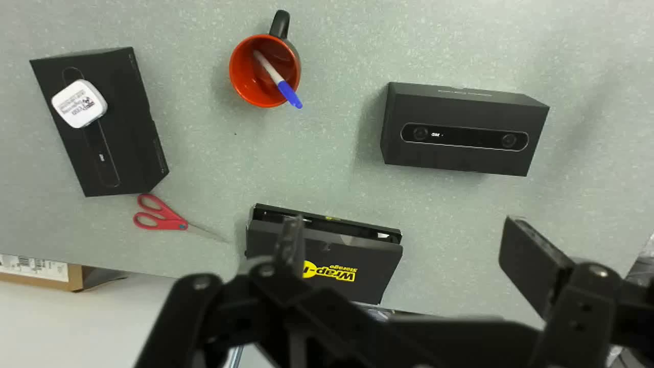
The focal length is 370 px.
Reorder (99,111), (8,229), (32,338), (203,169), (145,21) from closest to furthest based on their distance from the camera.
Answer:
(99,111)
(145,21)
(203,169)
(8,229)
(32,338)

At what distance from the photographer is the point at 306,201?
0.636m

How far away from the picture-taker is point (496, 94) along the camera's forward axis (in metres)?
0.526

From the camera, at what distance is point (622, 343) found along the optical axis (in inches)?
4.50

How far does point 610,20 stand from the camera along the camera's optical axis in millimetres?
501

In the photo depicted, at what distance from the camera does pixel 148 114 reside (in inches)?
22.43

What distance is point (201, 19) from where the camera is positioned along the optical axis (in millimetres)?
518

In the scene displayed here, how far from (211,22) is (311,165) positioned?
0.252 metres

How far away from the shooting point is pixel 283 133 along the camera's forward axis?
0.585 metres

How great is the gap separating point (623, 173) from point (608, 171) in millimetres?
24

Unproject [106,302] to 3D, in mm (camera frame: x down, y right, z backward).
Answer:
(294, -555, -937)

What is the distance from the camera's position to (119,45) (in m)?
0.537

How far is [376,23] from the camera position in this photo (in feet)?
1.681

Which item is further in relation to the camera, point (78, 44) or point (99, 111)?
point (78, 44)

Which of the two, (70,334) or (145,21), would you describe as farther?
(70,334)

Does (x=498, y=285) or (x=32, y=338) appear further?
(x=32, y=338)

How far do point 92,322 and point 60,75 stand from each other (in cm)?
64.7

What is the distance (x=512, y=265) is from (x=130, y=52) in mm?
563

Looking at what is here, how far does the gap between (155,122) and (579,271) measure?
598 millimetres

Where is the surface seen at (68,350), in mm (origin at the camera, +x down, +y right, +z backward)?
(359, -564, -813)

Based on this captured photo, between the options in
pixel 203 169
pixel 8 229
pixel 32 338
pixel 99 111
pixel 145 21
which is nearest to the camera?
pixel 99 111

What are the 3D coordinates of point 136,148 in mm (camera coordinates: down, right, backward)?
(-52, -273, -534)

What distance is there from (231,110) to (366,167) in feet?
0.751
